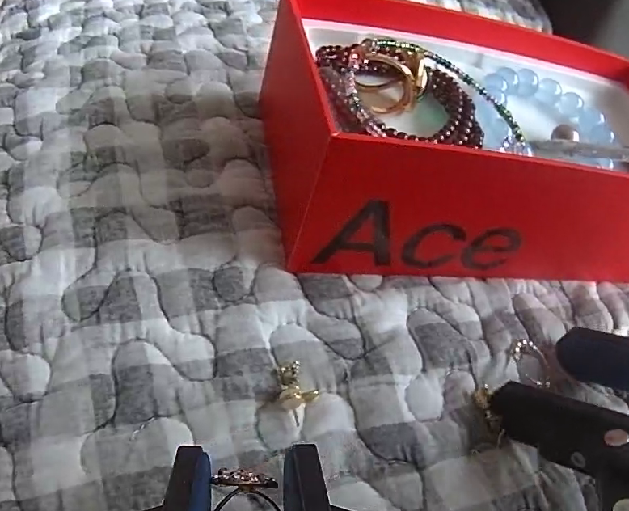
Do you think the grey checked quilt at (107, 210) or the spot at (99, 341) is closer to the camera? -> Pretty sure it's the spot at (99, 341).
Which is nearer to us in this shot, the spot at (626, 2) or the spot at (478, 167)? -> The spot at (478, 167) is in front.
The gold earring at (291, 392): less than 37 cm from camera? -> Yes
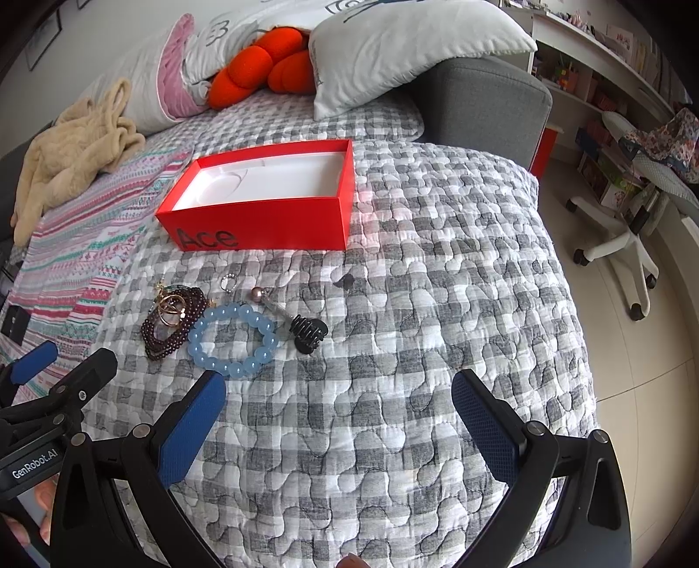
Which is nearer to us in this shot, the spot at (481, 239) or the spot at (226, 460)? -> The spot at (226, 460) is in front.
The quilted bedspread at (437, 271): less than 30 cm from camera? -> Yes
